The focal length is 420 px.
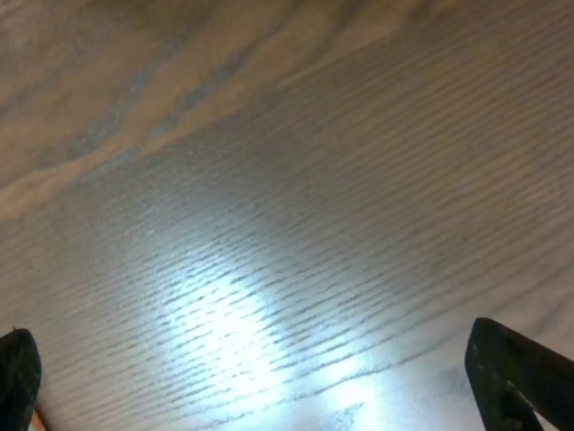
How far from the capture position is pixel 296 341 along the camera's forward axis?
23.6cm

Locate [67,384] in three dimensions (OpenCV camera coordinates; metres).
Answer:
(-0.128, 0.099, 0.235)

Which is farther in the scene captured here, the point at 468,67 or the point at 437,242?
the point at 437,242

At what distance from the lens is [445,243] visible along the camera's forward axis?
0.23 metres

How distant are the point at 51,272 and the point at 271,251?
0.12m

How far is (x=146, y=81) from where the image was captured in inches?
7.57

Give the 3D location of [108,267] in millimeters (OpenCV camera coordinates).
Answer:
(-95, 27, 217)

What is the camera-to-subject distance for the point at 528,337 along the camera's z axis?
0.24 metres

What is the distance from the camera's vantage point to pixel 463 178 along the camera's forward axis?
0.711 feet

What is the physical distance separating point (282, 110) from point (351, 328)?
12.2 centimetres

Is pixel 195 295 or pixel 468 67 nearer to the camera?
pixel 468 67

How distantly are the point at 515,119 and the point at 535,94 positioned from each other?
0.01m

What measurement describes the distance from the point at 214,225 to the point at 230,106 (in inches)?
2.35

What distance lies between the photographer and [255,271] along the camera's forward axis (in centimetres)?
22.3

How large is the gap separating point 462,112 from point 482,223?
0.06 metres

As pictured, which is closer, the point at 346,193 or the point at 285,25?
the point at 285,25

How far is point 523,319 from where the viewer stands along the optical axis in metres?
0.24

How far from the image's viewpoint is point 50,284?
8.55 inches

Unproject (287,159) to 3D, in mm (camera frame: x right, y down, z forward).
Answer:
(0, -27, 208)

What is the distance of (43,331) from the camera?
0.23 meters

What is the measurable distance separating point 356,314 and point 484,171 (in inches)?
3.80
